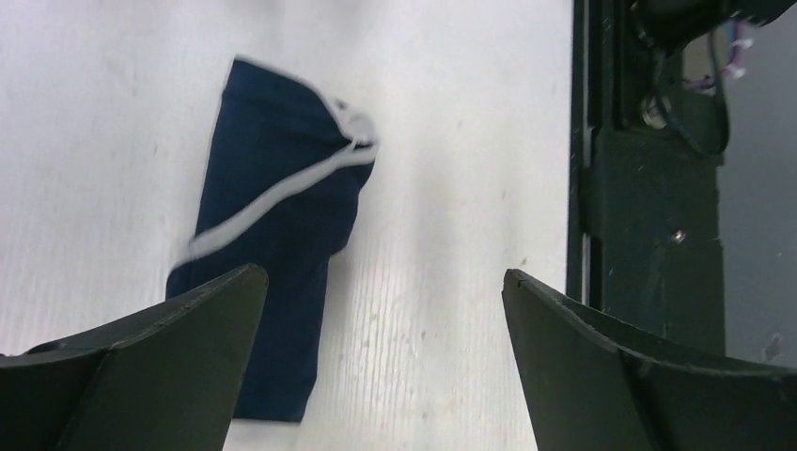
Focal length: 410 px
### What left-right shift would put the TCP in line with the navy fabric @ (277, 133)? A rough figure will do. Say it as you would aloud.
left: six centimetres

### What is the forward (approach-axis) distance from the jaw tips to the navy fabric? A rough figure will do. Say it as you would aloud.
eleven centimetres

